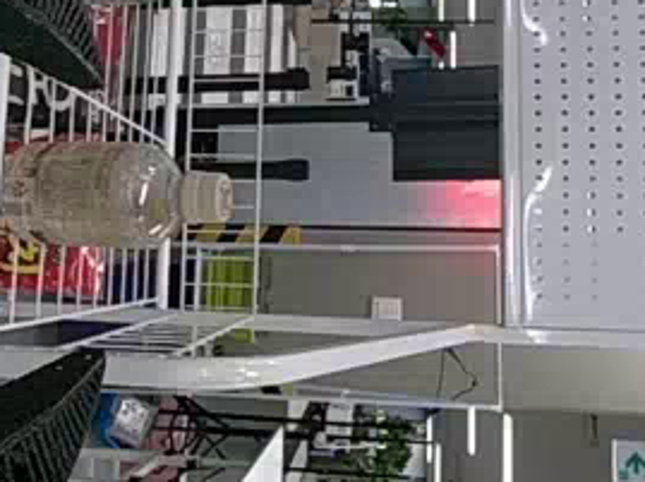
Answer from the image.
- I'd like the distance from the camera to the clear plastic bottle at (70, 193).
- About 290 mm from the camera.
